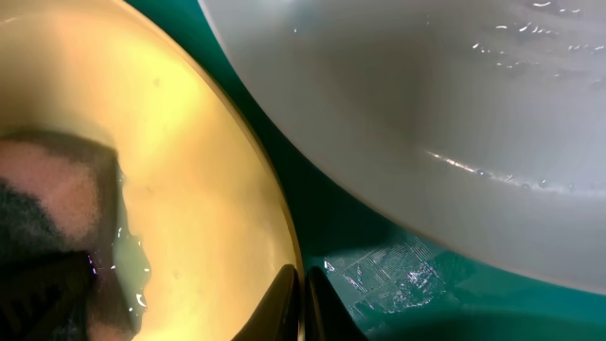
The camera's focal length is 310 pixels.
Input: which is deeper the spot at <451, 298> or the spot at <561, 147>
a. the spot at <451, 298> b. the spot at <561, 147>
Output: a
Input: depth from camera for the spot at <199, 49>
a. 5cm b. 2cm c. 9cm d. 3cm
Output: c
Input: Which sits further from the lens, the spot at <126, 92> or the spot at <290, 47>?
a. the spot at <126, 92> b. the spot at <290, 47>
Output: a
Input: Tell me how far into the scene the spot at <467, 185> sits, measured from the camera.
a. 14cm b. 8cm c. 4cm d. 24cm
Output: b
